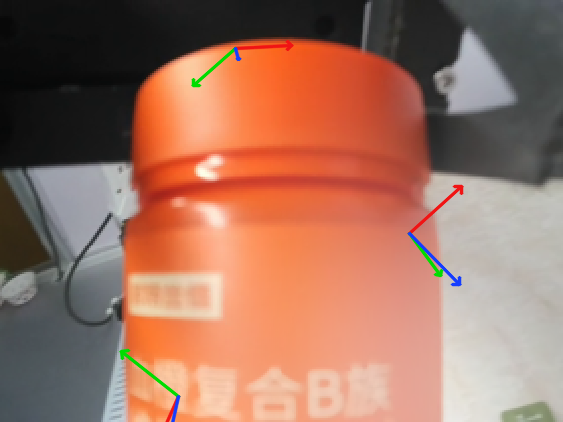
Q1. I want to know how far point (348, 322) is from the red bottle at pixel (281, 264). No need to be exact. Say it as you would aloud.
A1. one centimetre

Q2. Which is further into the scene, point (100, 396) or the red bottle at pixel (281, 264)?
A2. point (100, 396)

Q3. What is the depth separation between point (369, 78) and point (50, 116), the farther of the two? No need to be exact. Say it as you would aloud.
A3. four centimetres

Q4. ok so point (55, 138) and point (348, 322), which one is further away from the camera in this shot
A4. point (55, 138)

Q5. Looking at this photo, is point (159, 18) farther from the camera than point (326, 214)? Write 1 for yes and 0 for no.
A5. 1

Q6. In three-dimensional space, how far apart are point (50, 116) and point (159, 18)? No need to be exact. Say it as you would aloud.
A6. three centimetres

